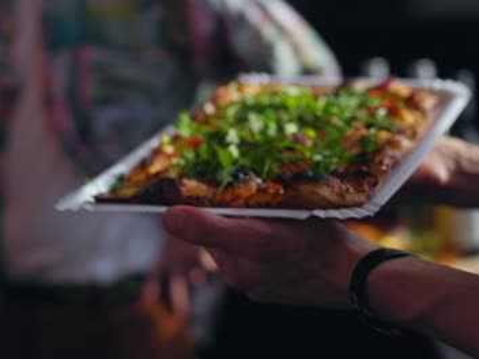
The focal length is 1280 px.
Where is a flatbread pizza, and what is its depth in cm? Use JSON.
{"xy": [281, 146], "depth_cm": 98.1}
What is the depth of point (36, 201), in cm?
135.4
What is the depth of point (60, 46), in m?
1.29
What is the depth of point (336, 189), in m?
0.88
